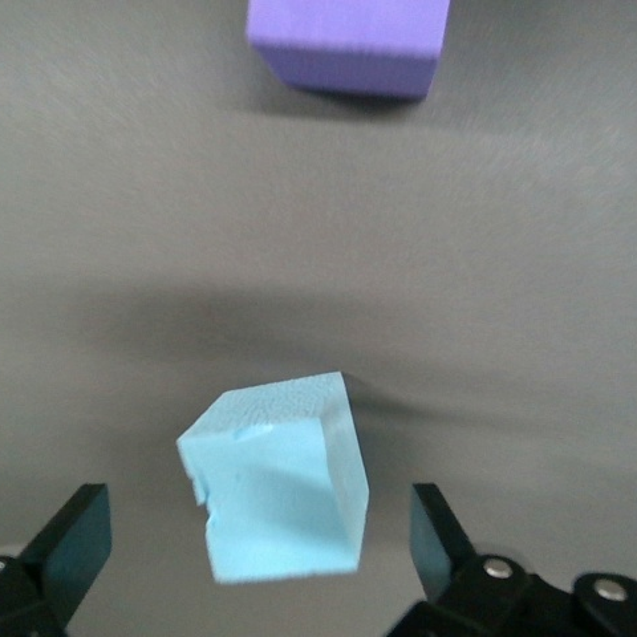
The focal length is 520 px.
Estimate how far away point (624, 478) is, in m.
0.224
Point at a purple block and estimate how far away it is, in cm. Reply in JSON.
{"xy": [348, 41], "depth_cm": 16.2}
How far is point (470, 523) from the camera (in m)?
0.242
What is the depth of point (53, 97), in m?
0.243
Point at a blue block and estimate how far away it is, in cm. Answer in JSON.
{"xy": [278, 481], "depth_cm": 17.5}
